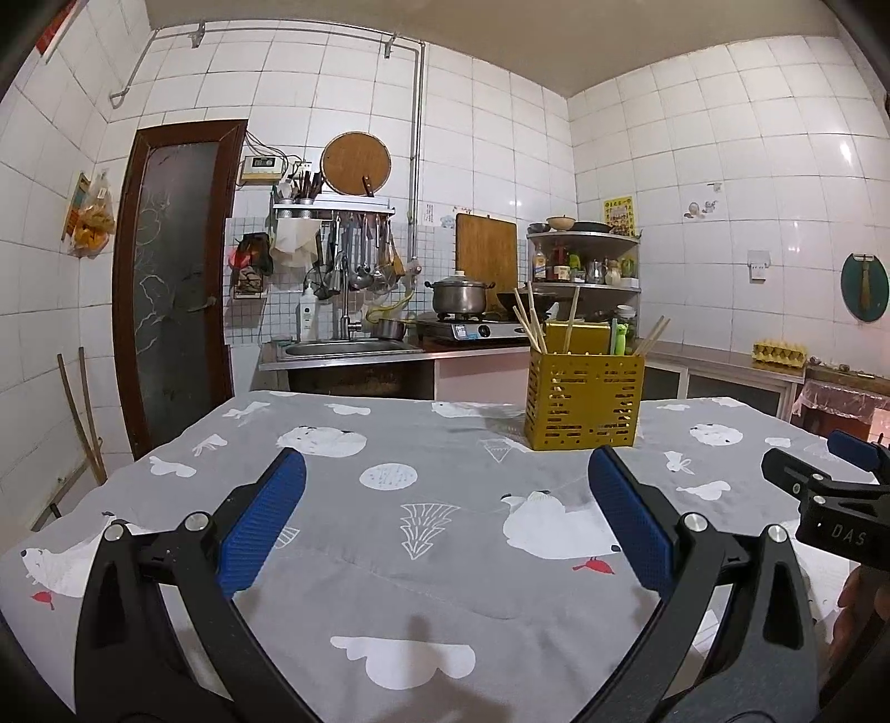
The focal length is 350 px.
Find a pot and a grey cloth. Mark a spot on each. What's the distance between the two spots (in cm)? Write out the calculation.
Pot: at (394, 330), depth ≈ 161.9 cm
Grey cloth: at (548, 628), depth ≈ 15.3 cm
Offset in the image plane ≈ 41.5 cm
Depth offset = 161.9 - 15.3 = 146.6 cm
Straight-line distance = sqrt(offset in the image plane^2 + depth offset^2) = sqrt(41.5^2 + 146.6^2) = 152.4 cm
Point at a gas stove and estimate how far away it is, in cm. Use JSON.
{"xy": [440, 327], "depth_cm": 144.8}
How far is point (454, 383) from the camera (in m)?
1.334
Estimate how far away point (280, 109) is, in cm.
128.7
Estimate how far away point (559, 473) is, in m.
0.362
